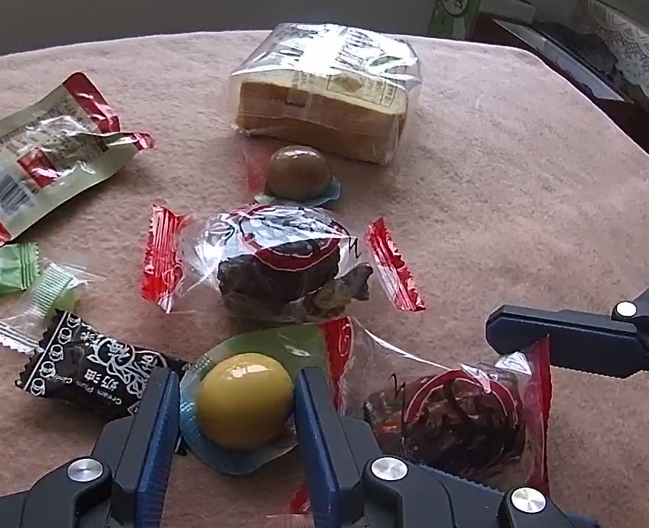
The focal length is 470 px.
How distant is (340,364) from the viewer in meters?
0.132

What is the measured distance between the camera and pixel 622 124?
72.4 centimetres

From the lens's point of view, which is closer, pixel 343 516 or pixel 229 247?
pixel 343 516

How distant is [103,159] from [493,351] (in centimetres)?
17.4

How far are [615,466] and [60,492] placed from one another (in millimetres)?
180

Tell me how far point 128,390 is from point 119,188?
0.099 m

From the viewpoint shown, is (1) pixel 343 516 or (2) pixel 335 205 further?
(2) pixel 335 205

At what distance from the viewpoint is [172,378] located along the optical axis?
0.107 m

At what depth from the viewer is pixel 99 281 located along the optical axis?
0.479 feet

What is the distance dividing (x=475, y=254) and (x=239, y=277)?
11.4 centimetres

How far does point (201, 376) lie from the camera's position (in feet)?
0.383

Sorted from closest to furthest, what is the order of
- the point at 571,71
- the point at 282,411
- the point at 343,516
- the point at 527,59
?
1. the point at 343,516
2. the point at 282,411
3. the point at 527,59
4. the point at 571,71

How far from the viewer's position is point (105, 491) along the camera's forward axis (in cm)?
6.9

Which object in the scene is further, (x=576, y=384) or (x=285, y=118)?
(x=285, y=118)

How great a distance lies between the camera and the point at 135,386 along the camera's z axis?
11.5 cm

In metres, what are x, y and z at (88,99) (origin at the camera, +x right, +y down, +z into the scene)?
(-0.112, -0.081, 0.196)

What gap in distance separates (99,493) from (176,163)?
0.158 m

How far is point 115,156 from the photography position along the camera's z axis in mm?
180

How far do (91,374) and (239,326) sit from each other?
0.050 metres

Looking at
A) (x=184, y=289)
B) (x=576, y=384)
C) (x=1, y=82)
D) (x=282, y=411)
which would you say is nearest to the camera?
(x=282, y=411)

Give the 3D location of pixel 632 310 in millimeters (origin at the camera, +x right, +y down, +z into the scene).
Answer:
(101, 15, 127)

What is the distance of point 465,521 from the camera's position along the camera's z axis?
2.81 inches

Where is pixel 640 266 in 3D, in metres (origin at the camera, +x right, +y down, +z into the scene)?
(0.189, 0.002, 0.231)
